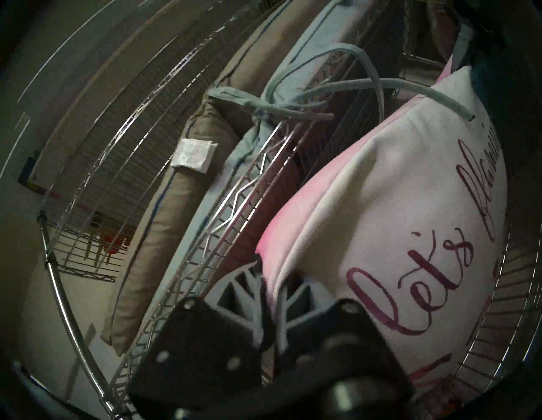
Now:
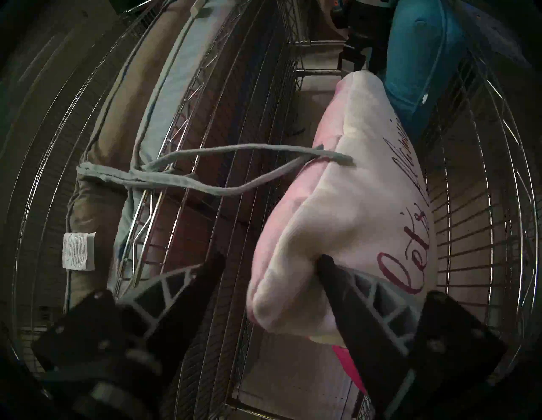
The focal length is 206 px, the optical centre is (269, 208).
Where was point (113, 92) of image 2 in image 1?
[252, 42]
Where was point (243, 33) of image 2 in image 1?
[373, 28]
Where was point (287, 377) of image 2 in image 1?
hidden
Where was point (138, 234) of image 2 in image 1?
[266, 150]
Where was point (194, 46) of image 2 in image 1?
[337, 25]
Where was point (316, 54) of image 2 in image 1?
[418, 70]
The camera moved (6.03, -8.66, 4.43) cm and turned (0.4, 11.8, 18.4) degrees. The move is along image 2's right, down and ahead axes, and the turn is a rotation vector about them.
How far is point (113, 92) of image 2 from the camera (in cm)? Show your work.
Same point in image 1: (252, 42)
Lens distortion: too large to triangulate
Depth ≈ 30.6 cm
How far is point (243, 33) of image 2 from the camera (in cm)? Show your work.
Same point in image 1: (373, 28)
Lens distortion: too large to triangulate
Depth ≈ 34.0 cm
